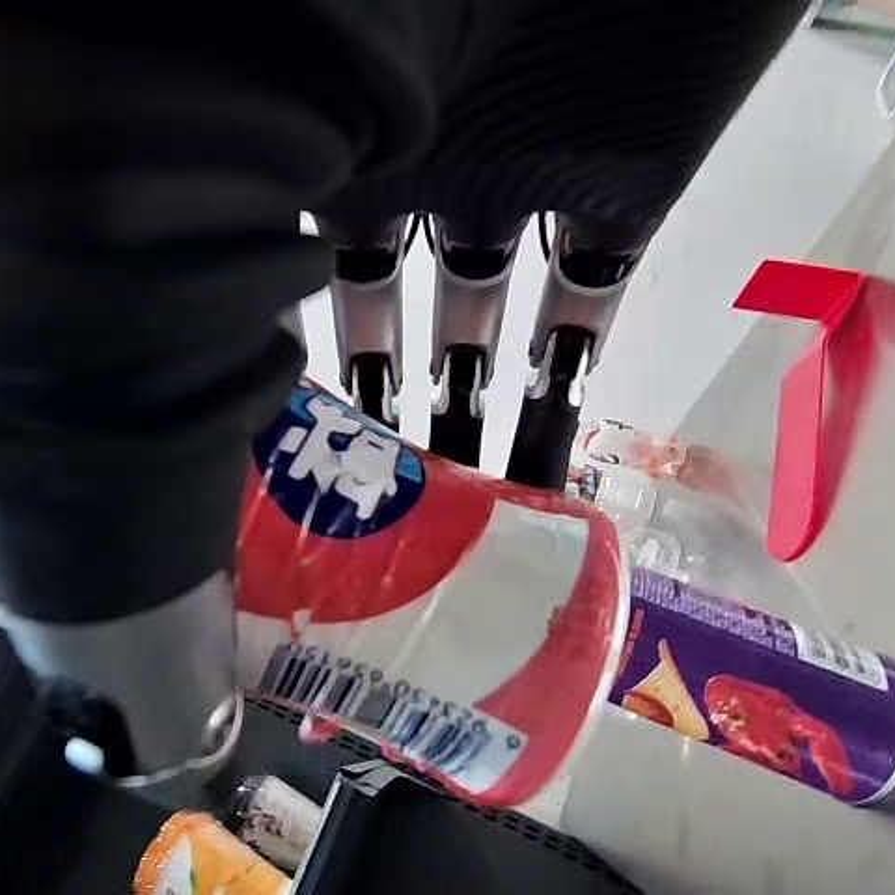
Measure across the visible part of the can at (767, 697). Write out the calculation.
Actual size ≈ 4.9 cm
Edges: (745, 757), (794, 624)
Size in the image = √((794 − 745)² + (757 − 624)²) = 142 px
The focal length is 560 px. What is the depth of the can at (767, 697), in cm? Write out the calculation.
Distance = focal length × actual size / size in the image = 560 × 4.9 / 142 = 19.3 cm
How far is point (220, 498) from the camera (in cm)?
6.6
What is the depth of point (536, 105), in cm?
6.6
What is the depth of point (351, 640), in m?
0.094
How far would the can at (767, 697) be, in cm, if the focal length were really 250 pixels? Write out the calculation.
Distance = focal length × actual size / size in the image = 250 × 4.9 / 142 = 8.6 cm
